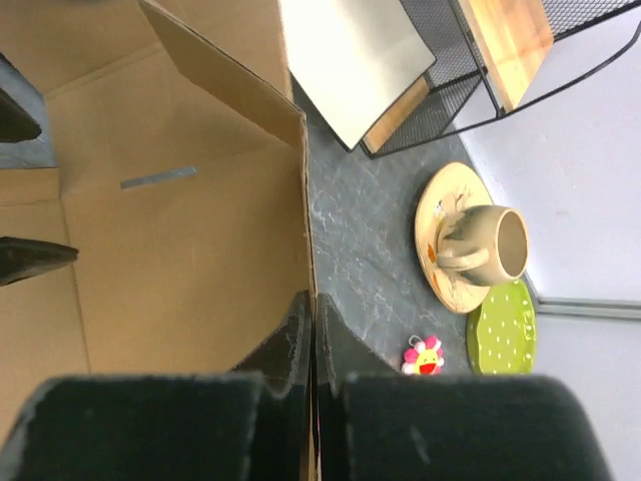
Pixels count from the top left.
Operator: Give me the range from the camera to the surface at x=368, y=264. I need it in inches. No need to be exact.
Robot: 18 inches
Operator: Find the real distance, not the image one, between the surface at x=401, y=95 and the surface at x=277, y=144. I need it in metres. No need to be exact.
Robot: 0.32 metres
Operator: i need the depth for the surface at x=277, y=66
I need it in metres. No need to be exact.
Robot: 0.16 metres
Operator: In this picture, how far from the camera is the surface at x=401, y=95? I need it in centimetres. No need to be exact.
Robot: 45 centimetres
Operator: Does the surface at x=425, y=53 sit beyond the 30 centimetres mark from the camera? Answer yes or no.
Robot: yes
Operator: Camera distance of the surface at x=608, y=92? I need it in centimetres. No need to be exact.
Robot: 48 centimetres
